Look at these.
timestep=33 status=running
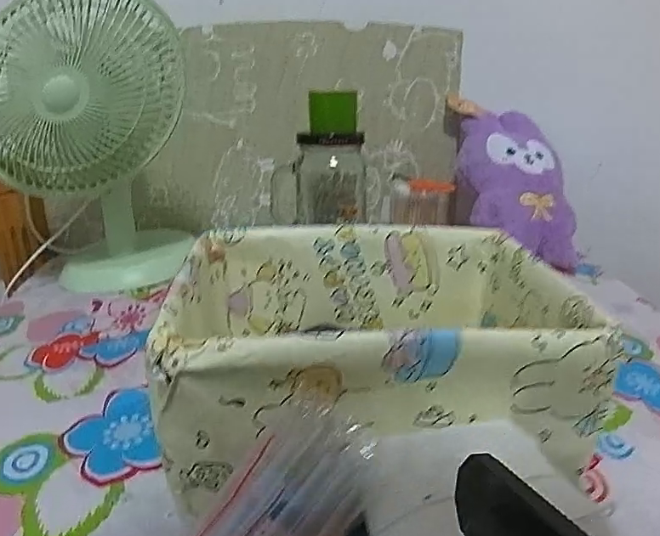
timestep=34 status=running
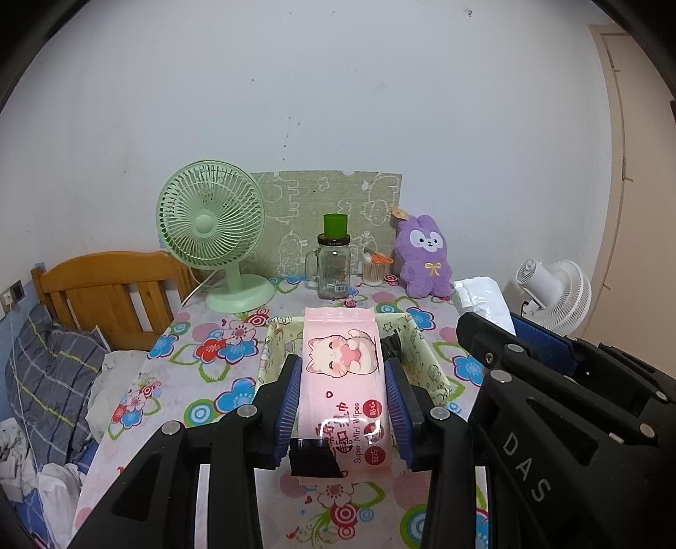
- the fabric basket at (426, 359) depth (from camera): 28.5 cm.
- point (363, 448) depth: 9.5 cm.
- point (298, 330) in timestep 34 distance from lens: 34.8 cm.
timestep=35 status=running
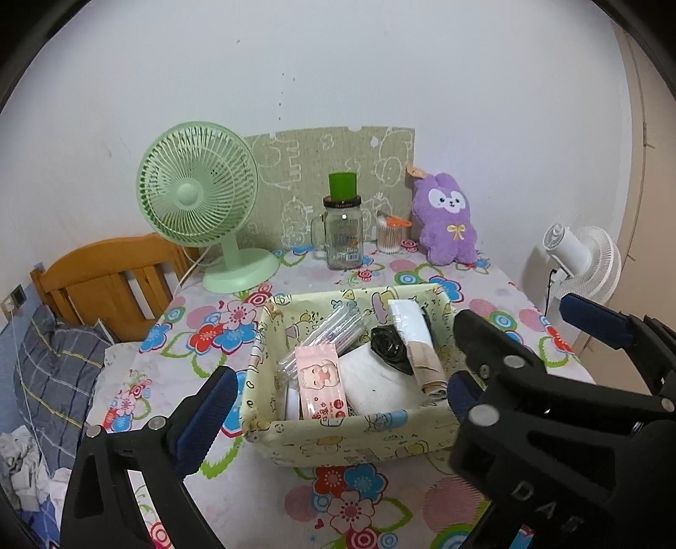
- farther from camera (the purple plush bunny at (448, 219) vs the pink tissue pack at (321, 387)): The purple plush bunny.
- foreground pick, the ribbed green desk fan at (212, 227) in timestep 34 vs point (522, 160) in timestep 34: The ribbed green desk fan at (212, 227) in timestep 34.
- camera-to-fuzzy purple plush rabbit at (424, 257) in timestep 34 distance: 59.3 cm.
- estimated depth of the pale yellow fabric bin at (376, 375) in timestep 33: 18.6 cm.
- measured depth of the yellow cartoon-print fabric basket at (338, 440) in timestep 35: 16.4 cm.
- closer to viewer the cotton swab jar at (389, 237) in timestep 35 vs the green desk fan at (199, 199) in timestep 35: The green desk fan.
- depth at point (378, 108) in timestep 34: 52.3 cm.
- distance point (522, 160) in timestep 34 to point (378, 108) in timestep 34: 49.5 cm.
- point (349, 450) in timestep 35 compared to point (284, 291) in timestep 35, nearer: Point (349, 450) in timestep 35.
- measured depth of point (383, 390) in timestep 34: 11.1 cm.
